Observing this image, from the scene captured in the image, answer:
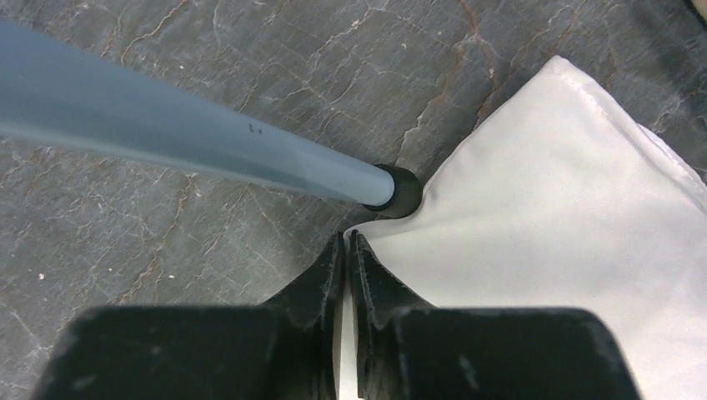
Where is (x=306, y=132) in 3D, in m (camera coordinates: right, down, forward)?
(-0.019, -0.029, 0.153)

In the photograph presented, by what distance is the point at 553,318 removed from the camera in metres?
0.033

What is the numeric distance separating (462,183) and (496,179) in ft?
0.045

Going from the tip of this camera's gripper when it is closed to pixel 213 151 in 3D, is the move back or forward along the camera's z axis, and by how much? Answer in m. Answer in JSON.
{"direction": "back", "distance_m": 0.088}

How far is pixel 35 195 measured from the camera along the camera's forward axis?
0.164 meters

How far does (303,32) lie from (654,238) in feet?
0.531

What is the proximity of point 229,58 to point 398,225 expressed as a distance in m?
0.102

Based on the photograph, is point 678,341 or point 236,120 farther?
point 678,341

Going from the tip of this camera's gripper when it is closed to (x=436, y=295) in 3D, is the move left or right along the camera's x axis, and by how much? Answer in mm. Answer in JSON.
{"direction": "right", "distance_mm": 38}

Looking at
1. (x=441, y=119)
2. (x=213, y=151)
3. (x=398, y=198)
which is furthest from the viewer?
(x=441, y=119)

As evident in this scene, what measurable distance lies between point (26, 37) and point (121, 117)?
0.012 metres

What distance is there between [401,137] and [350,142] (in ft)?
0.070

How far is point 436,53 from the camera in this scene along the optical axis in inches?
5.78

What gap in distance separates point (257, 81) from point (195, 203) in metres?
0.060

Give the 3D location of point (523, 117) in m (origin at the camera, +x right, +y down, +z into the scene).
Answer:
(0.069, -0.034, 0.143)

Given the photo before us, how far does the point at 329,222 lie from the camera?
0.507 ft

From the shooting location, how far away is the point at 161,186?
159mm

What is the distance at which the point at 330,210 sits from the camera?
154 millimetres

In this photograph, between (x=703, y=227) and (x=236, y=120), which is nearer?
(x=236, y=120)

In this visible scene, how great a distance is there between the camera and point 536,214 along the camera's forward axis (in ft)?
0.482

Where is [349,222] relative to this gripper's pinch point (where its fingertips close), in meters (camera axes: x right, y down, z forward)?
(0.001, -0.008, 0.004)

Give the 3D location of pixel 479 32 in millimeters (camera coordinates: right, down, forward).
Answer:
(52, -68, 145)

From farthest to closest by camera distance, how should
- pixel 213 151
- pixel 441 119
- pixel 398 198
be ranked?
1. pixel 441 119
2. pixel 398 198
3. pixel 213 151

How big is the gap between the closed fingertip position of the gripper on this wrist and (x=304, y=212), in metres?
0.023

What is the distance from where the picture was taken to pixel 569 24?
5.61 inches

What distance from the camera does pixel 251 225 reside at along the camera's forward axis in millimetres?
157

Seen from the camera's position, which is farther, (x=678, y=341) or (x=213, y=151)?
(x=678, y=341)
